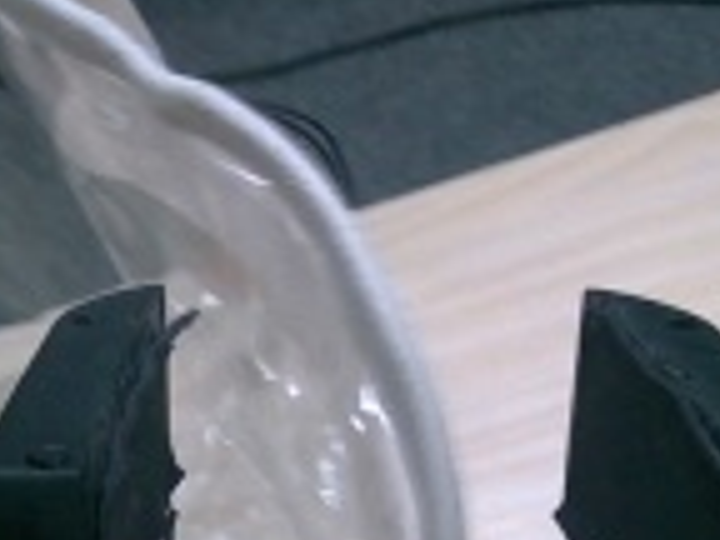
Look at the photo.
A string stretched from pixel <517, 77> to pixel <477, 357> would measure 1.0 m.
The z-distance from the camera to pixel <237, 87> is 1.4 m.
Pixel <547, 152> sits 0.4 m from the camera.
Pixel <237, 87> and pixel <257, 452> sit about 1.1 m from each other.
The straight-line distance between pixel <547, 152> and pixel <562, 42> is 1.0 m.
